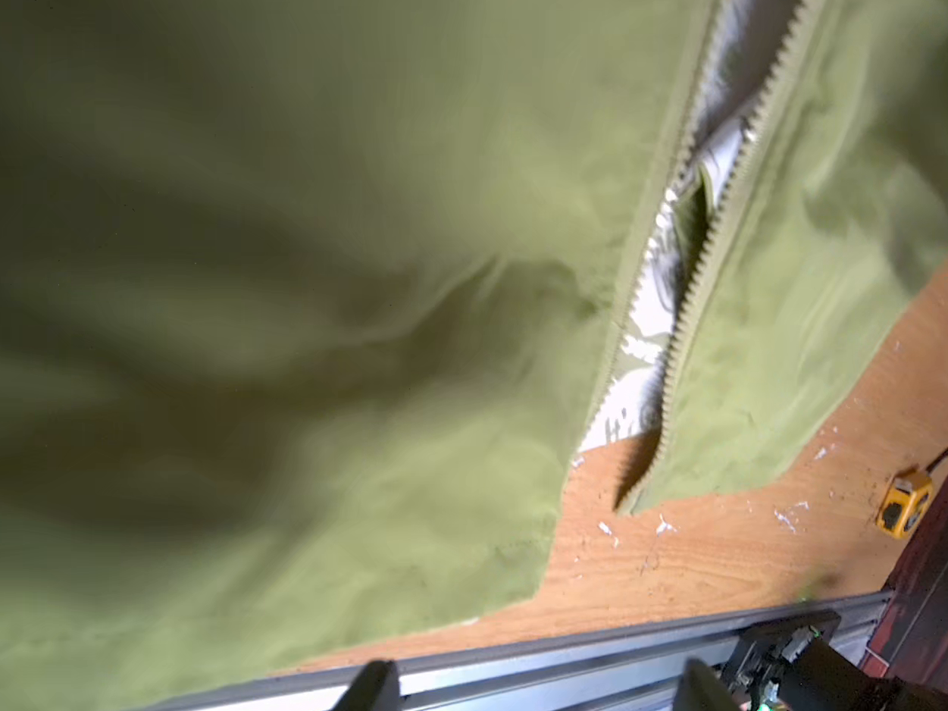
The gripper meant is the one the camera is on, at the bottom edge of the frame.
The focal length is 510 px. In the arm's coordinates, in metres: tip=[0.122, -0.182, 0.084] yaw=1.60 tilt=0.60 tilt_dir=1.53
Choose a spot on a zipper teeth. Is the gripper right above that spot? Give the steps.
Zipper teeth: at (677, 361)
Spot straight below the gripper: (406, 520)
Offset right in the picture ≈ 0.108 m
Offset up in the picture ≈ 0.012 m
Picture right, in the arm's axes = (cos(yaw), sin(yaw)) = (cos(1.60), sin(1.60)) = (-0.029, 1.000)
Picture up, in the arm's axes = (-sin(yaw), cos(yaw)) = (-1.000, -0.029)
Move = offset right · picture right + offset up · picture up = 0.108 · (-0.029, 1.000) + 0.012 · (-1.000, -0.029) = (-0.015, 0.108) m
Target = tip + move = (0.122, -0.182) + (-0.015, 0.108) = (0.107, -0.074) m
Distance to move = √((-0.015)² + 0.108²) = 0.109 m
Lined up (within 0.02 m)? 0.109 ≥ 0.02, so no
